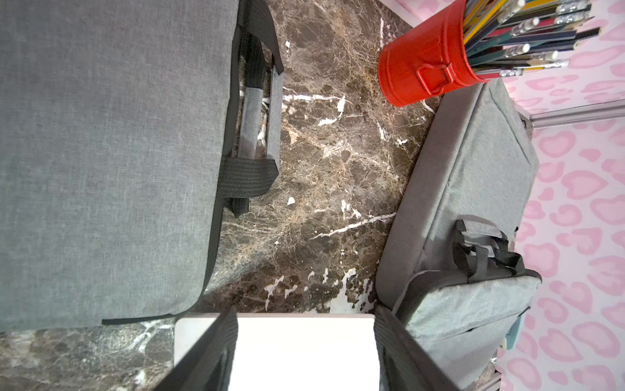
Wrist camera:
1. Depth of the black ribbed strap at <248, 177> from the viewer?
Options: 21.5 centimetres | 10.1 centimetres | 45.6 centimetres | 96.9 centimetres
21.5 centimetres
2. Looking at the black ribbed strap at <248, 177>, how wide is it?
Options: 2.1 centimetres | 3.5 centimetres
3.5 centimetres
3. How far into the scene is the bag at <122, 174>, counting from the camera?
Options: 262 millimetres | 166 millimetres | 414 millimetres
166 millimetres
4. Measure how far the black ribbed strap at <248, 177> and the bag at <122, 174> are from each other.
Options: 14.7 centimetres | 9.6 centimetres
9.6 centimetres
